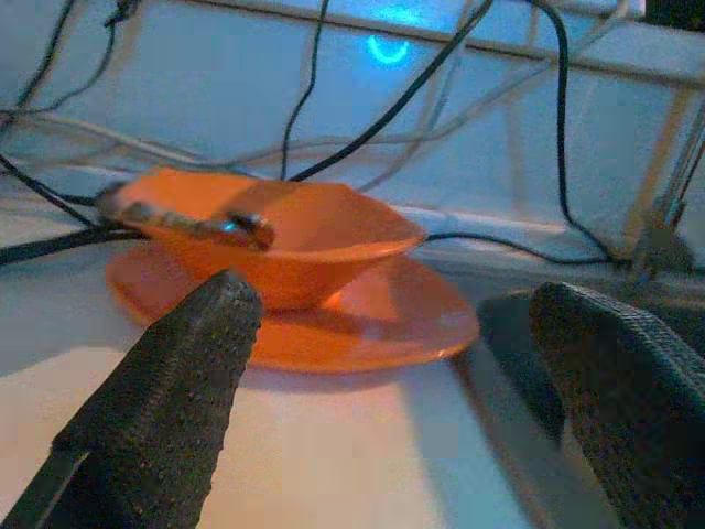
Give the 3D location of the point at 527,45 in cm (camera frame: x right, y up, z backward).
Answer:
(15.5, 20.2, -40.8)

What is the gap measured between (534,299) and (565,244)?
430mm

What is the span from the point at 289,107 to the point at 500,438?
345 millimetres

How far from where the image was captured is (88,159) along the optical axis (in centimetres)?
42.8

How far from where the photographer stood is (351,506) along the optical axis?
6.24 inches

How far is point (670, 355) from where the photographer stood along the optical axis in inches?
2.64

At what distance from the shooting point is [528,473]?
0.183m

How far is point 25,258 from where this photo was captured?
0.288 meters

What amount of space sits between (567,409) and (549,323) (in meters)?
0.017

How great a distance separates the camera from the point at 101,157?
0.428 meters

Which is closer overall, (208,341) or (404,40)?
(208,341)

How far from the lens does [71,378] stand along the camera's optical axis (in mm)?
191

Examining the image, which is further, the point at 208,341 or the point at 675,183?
the point at 675,183

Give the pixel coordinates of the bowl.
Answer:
(280,239)

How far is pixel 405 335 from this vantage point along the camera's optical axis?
0.891ft

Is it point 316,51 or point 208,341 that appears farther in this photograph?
point 316,51

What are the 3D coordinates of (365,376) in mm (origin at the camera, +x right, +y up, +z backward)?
(4, -58, -235)

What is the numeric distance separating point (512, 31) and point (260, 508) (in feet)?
1.383
